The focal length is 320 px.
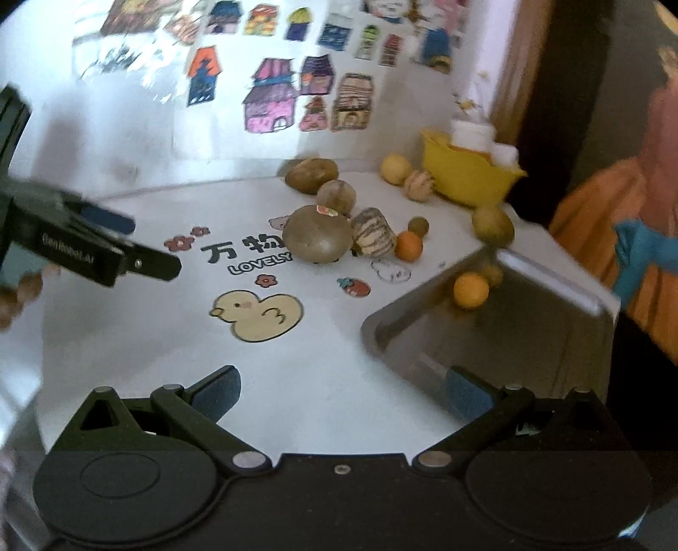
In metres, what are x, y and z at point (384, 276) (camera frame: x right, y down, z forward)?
(0.042, -0.017, 0.315)

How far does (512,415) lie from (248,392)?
0.158 metres

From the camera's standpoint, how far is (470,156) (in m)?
0.441

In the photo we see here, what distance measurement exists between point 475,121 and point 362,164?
8.73 inches

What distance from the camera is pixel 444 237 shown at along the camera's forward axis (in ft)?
1.370

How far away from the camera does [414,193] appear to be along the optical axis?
48.5cm

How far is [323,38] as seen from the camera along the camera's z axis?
340 millimetres

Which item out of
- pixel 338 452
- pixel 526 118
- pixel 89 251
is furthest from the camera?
pixel 526 118

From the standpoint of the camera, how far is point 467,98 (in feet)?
1.713

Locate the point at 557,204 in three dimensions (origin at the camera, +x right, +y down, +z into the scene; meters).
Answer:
(0.571, -0.235, 0.678)

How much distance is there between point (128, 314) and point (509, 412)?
0.253 m

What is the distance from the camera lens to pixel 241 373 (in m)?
0.196

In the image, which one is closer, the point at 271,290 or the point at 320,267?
the point at 271,290

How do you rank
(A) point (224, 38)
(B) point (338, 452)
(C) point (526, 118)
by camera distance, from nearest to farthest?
(B) point (338, 452)
(A) point (224, 38)
(C) point (526, 118)

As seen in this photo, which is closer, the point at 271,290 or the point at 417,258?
the point at 271,290

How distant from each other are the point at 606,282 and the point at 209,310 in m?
0.868

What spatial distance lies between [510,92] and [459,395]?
2.177ft

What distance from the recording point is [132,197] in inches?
13.19

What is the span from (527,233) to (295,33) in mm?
509

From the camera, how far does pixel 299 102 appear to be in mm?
391

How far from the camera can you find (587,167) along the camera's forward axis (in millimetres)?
568

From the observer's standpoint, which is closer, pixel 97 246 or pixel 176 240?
pixel 97 246

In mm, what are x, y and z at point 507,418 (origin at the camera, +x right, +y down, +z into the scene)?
(42, 32, 68)
